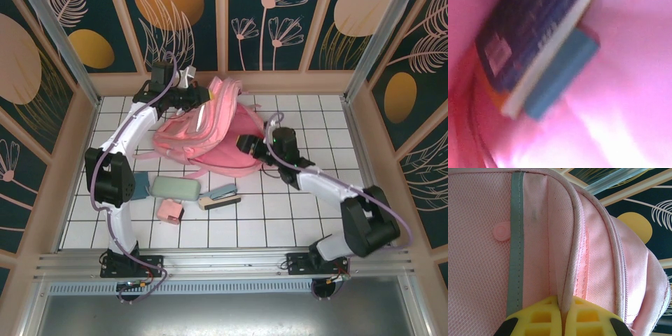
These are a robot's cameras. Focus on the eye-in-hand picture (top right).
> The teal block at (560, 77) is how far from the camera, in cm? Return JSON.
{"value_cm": 26.7}
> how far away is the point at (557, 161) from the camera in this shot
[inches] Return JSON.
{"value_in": 10.1}
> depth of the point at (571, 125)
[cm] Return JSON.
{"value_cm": 25.9}
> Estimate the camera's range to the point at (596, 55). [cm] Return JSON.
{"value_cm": 26.3}
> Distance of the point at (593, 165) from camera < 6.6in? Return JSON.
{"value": false}
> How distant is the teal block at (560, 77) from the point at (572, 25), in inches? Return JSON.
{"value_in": 1.9}
